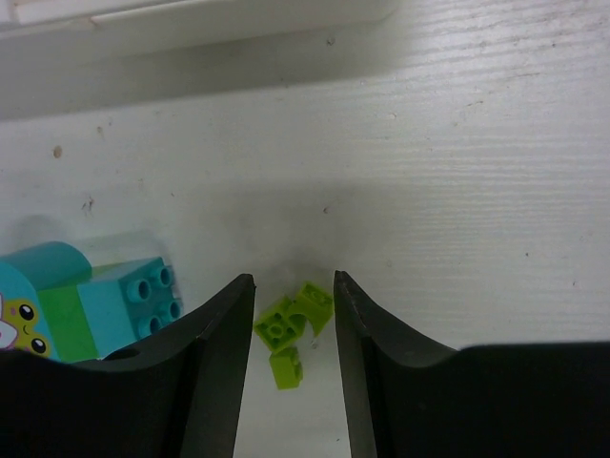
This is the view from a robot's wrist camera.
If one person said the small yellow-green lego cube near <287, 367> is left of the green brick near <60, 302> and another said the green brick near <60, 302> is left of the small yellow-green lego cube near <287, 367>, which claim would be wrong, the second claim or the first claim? the first claim
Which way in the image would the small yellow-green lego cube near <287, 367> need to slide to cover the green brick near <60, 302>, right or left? left
